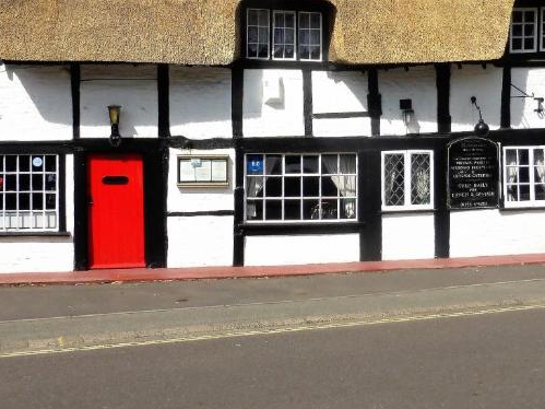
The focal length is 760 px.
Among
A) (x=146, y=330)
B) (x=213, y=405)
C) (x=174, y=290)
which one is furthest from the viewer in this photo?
(x=174, y=290)

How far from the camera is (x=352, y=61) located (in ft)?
39.2

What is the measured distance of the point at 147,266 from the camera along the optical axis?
12.5 meters

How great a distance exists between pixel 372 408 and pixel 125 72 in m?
7.64

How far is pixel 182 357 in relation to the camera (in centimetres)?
773

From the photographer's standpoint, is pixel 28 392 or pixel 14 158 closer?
pixel 28 392

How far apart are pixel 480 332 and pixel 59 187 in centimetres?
697

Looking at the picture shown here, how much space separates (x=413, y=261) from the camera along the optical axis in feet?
42.8

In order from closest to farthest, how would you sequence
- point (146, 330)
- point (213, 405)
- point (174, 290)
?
point (213, 405) < point (146, 330) < point (174, 290)

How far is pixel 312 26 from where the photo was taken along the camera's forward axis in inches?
502

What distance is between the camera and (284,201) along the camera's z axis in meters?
12.9

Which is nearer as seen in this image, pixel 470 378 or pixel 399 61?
pixel 470 378

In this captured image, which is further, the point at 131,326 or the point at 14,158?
the point at 14,158

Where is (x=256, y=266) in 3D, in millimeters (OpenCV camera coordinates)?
(-269, 994, 12725)

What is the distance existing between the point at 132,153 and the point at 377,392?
7.03m

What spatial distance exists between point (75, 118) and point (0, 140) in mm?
1202

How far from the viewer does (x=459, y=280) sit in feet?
37.8

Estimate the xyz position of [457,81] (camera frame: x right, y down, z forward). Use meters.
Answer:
(3.20, -2.13, 13.08)

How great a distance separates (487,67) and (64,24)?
7.13 metres

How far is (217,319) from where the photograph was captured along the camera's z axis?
9157mm

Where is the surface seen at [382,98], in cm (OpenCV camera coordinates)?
(188, -180, 1290)

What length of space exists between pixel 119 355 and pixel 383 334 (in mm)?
2846

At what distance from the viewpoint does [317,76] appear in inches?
500
